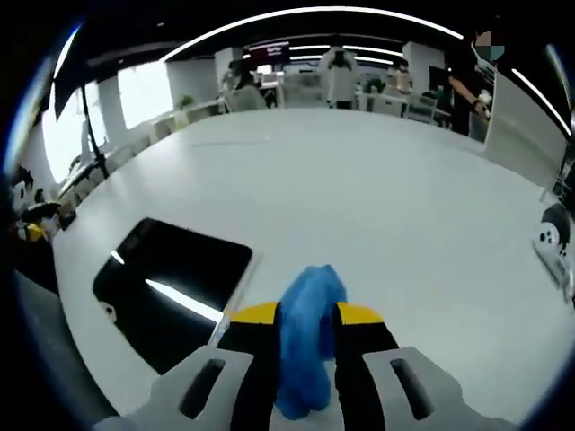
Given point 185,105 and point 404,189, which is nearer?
point 404,189

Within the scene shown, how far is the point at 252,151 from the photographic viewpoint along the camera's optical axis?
41.5cm

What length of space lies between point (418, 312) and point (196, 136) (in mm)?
842

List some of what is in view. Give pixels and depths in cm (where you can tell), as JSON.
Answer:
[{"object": "dark mirror", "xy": [175, 287]}, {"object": "white table", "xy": [377, 189], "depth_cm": 27.2}, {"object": "blue cleaning cloth", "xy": [308, 328], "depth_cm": 10.9}]

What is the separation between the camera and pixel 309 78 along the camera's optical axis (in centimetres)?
142.5

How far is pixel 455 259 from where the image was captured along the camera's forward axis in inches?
6.39

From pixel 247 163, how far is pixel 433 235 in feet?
1.135

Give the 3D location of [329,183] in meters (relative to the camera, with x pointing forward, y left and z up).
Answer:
(0.286, -0.048, 0.056)

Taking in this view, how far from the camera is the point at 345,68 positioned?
1646 millimetres

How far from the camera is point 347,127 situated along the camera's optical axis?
21.79 inches

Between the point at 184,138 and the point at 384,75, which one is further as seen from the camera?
the point at 384,75

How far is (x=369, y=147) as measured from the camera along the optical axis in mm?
410

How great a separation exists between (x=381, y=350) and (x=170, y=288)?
0.189 metres

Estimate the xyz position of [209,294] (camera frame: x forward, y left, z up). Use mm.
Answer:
(150, 80, -68)

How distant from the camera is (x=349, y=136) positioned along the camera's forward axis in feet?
1.575

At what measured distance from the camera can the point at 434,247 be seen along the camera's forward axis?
0.588 ft

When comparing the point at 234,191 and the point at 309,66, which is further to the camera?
the point at 309,66

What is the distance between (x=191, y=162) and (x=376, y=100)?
2.644 meters
